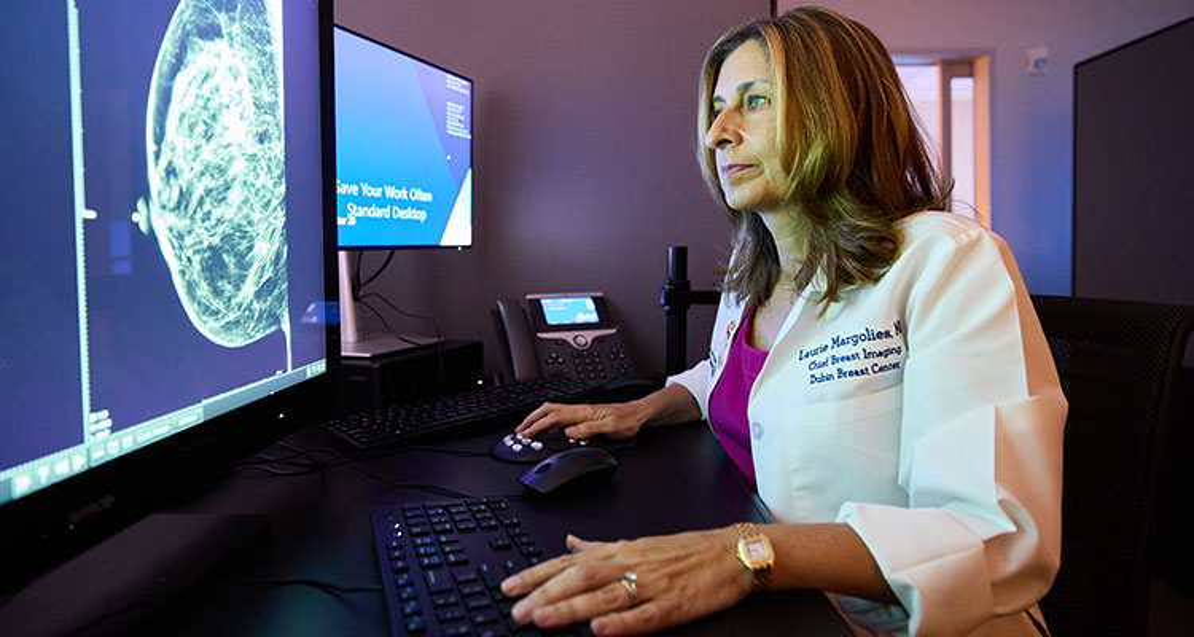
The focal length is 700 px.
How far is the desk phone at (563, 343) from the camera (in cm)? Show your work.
Edge pixels: (499, 341), (623, 337)
True size across the view ≈ 27.5 cm
Size in the image = √((623 − 499)² + (341 − 337)²) = 124 px
Distance = focal length × true size ÷ size in the image = 700 × 27.5 ÷ 124 = 155.2 cm
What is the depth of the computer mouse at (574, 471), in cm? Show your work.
Edge pixels: (518, 481), (617, 461)
True size across the view ≈ 11.2 cm
Size in the image = √((617 − 518)² + (481 − 461)²) = 101 px
Distance = focal length × true size ÷ size in the image = 700 × 11.2 ÷ 101 = 77.6 cm
